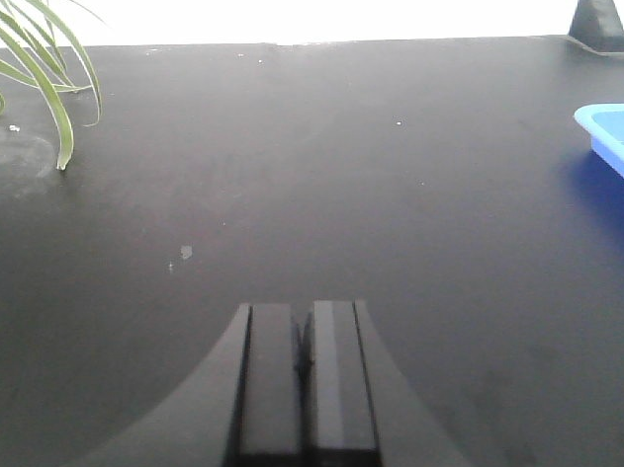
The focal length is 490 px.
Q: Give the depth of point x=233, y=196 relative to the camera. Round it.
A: Roughly 40 centimetres.
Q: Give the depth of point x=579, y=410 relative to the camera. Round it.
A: Roughly 25 centimetres.
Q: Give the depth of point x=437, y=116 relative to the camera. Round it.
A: Roughly 53 centimetres.
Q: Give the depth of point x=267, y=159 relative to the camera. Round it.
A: Roughly 46 centimetres.
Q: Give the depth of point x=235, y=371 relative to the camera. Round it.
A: Roughly 9 centimetres.
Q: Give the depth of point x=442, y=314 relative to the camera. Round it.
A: Roughly 30 centimetres.
